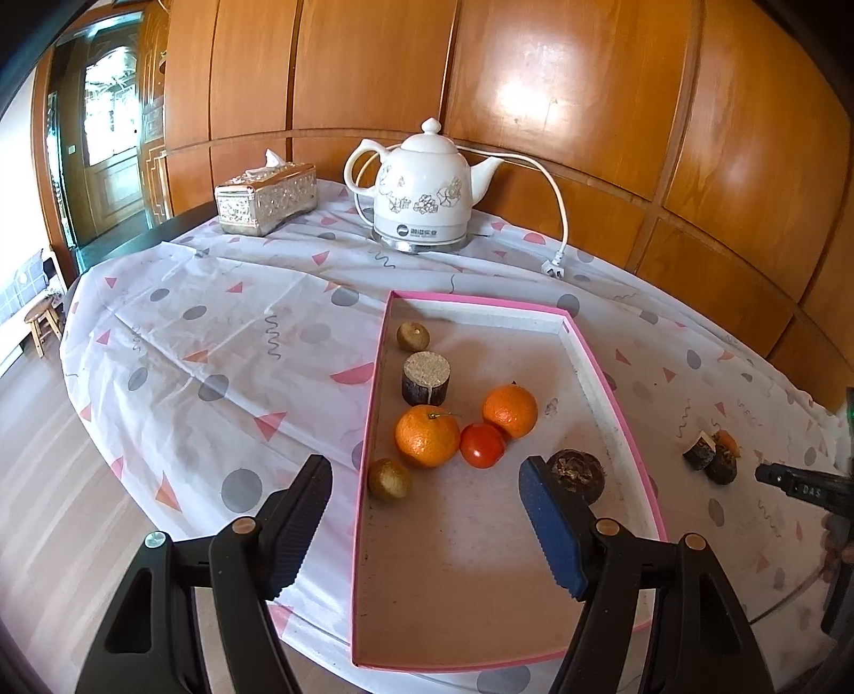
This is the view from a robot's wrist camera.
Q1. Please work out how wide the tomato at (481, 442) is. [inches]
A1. 1.2 in

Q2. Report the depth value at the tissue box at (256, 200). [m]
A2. 0.428 m

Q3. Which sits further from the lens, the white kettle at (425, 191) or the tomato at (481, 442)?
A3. the white kettle

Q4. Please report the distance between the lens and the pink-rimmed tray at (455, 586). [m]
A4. 0.154 m

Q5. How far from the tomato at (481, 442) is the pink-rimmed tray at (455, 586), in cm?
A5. 9.1 cm

